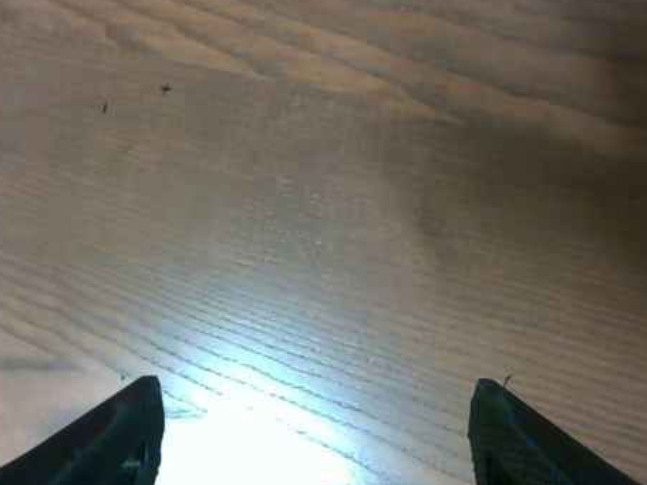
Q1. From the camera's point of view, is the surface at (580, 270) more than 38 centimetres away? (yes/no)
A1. No

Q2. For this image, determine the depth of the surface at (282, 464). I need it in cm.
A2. About 23.1 centimetres

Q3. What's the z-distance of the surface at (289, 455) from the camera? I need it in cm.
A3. About 23.1 centimetres

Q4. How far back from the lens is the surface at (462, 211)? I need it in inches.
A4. About 8.9 inches

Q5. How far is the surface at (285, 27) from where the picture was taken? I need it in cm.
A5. About 24.8 centimetres

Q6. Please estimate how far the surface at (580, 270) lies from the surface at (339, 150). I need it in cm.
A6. About 13.0 centimetres

